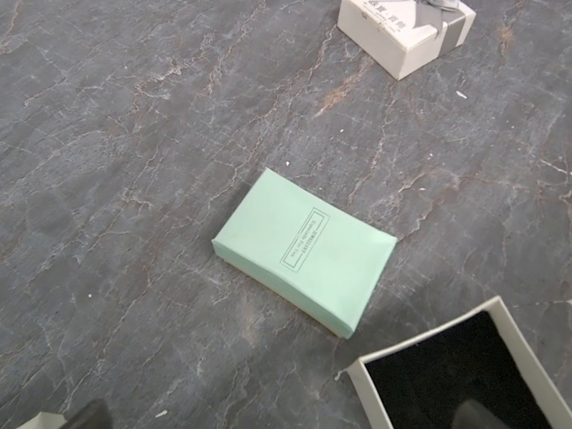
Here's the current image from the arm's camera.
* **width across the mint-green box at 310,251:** 5.0 centimetres
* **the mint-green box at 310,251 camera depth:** 17.6 centimetres
